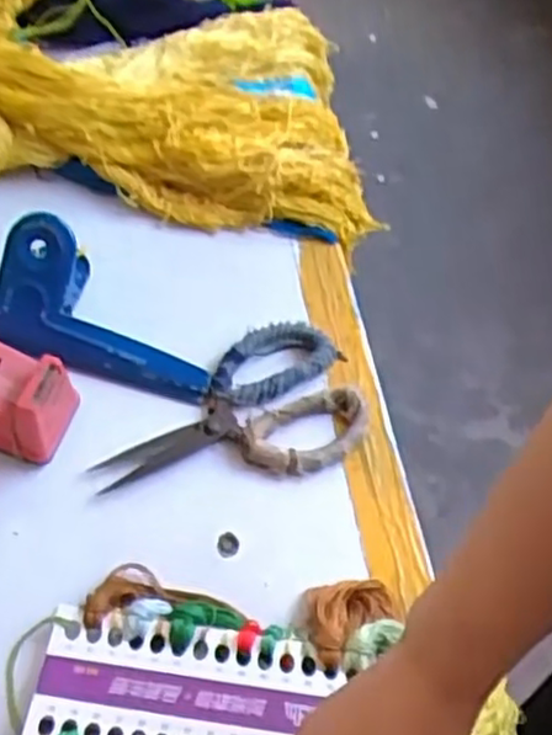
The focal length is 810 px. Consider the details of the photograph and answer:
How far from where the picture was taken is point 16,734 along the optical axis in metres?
0.49

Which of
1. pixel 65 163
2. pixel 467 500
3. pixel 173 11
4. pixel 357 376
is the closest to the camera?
pixel 357 376

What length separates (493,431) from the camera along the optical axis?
4.542 ft

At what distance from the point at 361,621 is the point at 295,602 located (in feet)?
0.15

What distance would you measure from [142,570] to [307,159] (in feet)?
1.24

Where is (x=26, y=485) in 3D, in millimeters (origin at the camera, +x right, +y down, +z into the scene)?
(-176, 83, 565)

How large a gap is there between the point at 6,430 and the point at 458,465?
0.93m

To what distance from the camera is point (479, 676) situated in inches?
15.34

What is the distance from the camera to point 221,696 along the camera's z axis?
1.609 feet

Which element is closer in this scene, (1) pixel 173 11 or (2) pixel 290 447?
(2) pixel 290 447

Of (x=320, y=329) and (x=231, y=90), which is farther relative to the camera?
(x=231, y=90)

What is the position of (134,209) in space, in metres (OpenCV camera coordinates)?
(-0.122, -0.137, 0.692)

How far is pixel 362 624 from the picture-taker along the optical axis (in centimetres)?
52.7

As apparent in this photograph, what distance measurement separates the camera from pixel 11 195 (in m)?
0.69

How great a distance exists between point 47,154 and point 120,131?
0.07 meters

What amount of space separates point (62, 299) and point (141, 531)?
0.19 m

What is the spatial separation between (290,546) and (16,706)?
20.0 centimetres

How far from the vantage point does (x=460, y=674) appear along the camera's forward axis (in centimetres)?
39.0

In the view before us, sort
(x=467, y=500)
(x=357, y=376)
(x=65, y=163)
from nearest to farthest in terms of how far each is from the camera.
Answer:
(x=357, y=376) < (x=65, y=163) < (x=467, y=500)

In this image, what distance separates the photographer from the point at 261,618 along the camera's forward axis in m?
0.54

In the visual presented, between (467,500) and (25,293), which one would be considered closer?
(25,293)

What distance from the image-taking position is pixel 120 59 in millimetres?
754

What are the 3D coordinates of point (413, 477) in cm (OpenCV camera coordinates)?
(21.8, 17.4, 130.8)
